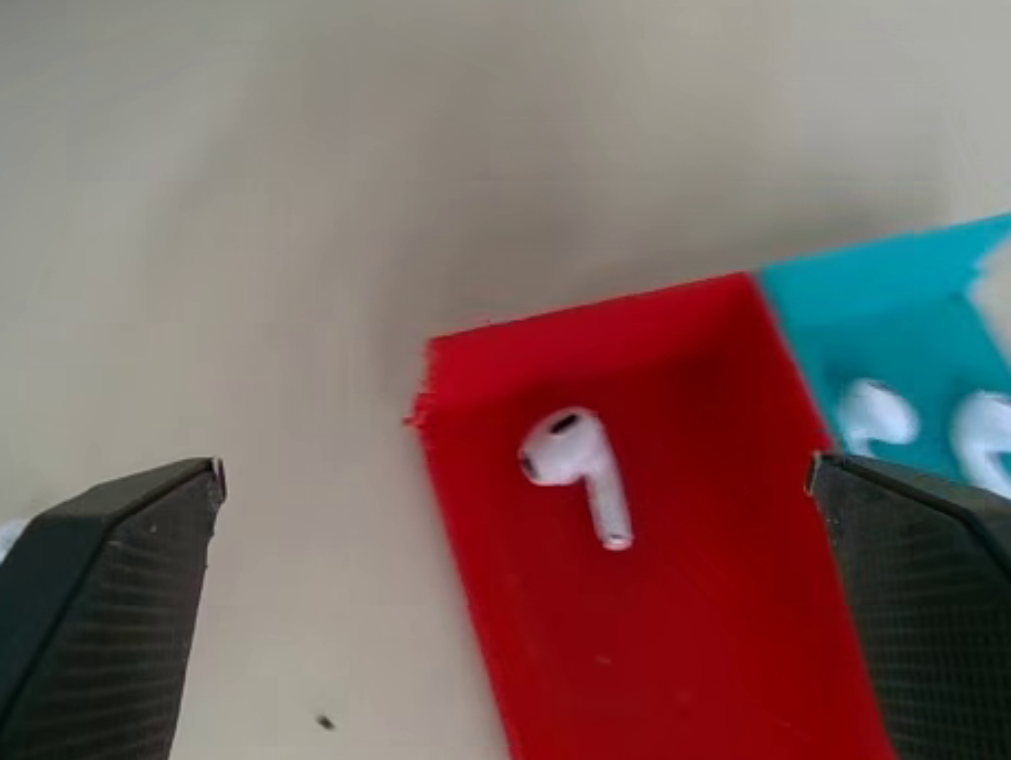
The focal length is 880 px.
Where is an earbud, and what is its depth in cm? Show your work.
Pixel: (566, 449)
Opposite edges: (538, 424), (627, 513)
Size in pixels = √((627 - 538)² + (513 - 424)²) = 126 px
Physical size ≈ 3.4 cm
Distance = focal length × physical size / size in pixels = 880 × 3.4 / 126 = 23.7 cm
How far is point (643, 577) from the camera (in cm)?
23.3
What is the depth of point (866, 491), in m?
0.09
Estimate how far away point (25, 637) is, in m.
0.06
